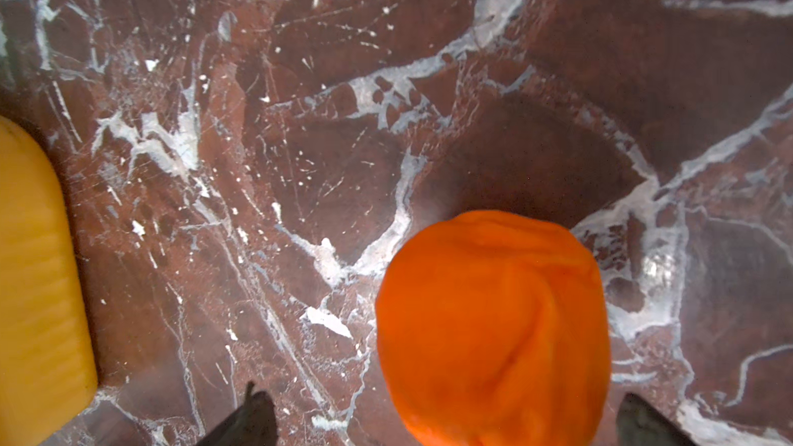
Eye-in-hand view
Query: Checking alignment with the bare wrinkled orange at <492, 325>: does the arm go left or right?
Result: right
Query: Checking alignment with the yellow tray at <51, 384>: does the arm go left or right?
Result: left
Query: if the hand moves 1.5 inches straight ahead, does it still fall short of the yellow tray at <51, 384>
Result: yes
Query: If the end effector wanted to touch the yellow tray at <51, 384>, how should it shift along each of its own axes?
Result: 10.5 inches left; 4.4 inches down; 3.6 inches forward
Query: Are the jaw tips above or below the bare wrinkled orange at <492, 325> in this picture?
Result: below
